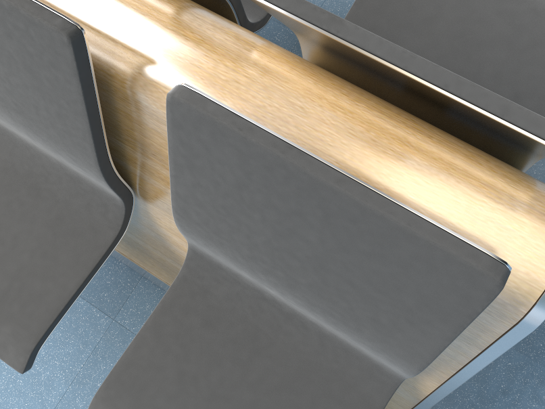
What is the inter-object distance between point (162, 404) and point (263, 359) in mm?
214

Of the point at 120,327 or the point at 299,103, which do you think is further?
the point at 120,327

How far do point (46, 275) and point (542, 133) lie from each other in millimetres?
997

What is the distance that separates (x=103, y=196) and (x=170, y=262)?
268mm

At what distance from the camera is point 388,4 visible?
135 centimetres

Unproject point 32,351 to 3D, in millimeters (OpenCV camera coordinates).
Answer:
(-491, 299, 1219)

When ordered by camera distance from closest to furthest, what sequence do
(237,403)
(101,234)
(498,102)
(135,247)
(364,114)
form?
1. (498,102)
2. (364,114)
3. (237,403)
4. (101,234)
5. (135,247)

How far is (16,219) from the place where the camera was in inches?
51.9

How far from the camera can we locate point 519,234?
81cm

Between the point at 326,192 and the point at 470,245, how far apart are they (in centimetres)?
18

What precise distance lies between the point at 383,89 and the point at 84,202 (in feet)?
2.22

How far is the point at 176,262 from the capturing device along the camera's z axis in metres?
1.44

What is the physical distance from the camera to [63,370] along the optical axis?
5.29 feet

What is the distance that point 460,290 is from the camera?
2.44ft

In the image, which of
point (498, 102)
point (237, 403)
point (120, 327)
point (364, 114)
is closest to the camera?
point (498, 102)

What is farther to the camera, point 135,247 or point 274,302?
point 135,247

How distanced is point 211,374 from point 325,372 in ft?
0.74

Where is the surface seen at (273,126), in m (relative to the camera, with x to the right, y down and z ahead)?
(0.00, -0.12, 0.89)

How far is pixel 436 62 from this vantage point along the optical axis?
1.31 metres

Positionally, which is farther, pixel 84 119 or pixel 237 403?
pixel 237 403

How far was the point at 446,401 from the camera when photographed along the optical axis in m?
1.50

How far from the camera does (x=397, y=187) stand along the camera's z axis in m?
0.84

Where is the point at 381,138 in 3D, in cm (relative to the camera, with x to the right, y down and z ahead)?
(16, -9, 86)
